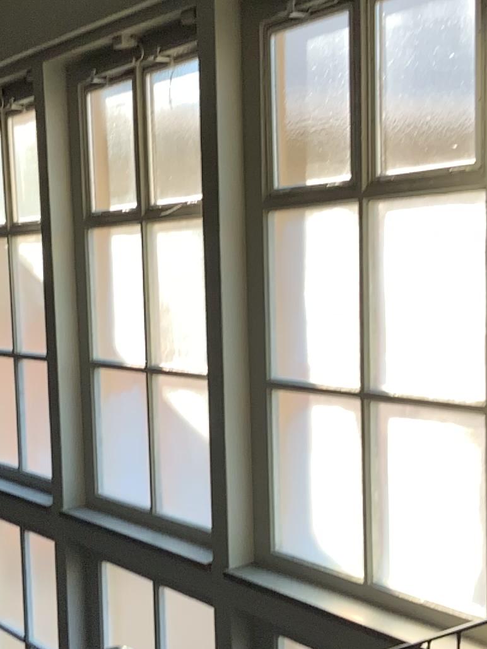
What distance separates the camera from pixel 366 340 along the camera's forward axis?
428 cm

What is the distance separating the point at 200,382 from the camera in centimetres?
499

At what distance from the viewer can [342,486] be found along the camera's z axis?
4.45 m

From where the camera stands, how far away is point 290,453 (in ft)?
15.6

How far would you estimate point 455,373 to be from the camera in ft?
13.2

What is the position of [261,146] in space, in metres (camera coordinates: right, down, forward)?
(0.08, -0.83, 4.80)

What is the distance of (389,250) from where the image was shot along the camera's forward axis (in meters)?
4.23

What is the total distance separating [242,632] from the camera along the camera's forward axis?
4887 mm

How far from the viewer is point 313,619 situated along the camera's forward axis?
4385mm

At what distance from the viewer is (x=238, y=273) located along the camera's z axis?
4837 mm

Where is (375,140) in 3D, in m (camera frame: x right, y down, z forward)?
(0.53, -0.75, 4.21)
